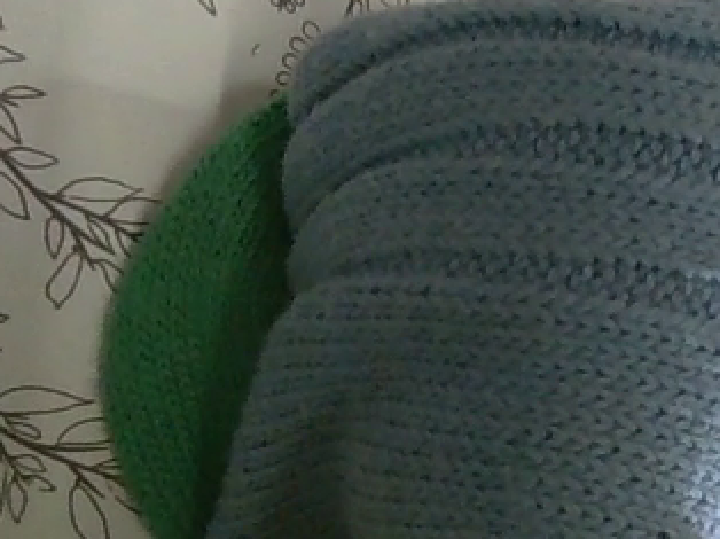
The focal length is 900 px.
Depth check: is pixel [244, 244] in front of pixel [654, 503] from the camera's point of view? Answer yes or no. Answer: No
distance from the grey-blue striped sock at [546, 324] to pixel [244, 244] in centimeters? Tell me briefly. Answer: The distance is about 4 centimetres.
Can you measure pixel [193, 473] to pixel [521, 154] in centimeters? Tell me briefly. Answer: Best guess: 5 centimetres.
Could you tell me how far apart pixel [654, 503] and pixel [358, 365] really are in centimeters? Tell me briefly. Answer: Around 3 centimetres, point to point.
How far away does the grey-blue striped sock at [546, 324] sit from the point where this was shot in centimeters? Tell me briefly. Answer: It's about 7 centimetres away.
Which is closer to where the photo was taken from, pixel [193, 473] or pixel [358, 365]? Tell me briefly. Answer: Pixel [358, 365], I think.
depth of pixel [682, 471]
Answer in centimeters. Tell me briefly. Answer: The depth is 6 centimetres.
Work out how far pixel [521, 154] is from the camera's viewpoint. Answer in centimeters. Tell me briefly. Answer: Its depth is about 7 centimetres.
